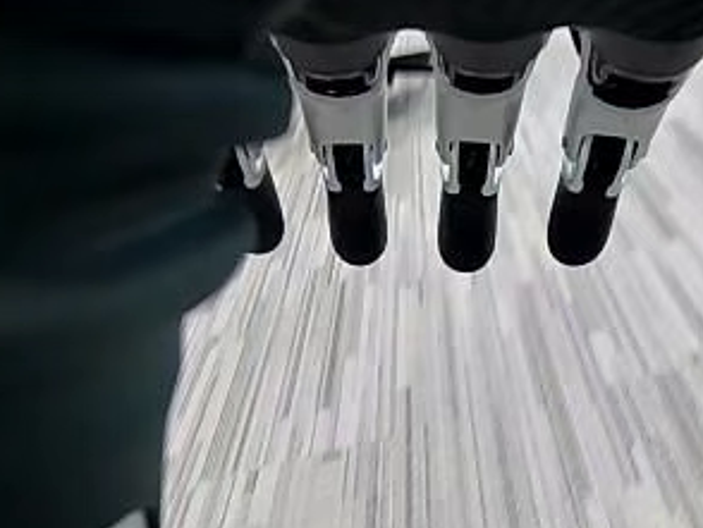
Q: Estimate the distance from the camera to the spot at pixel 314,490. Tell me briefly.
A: 97.8cm from the camera.
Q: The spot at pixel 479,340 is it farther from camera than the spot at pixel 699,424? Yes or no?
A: yes
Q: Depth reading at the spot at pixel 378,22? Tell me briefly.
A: The spot at pixel 378,22 sits about 9.0cm away.
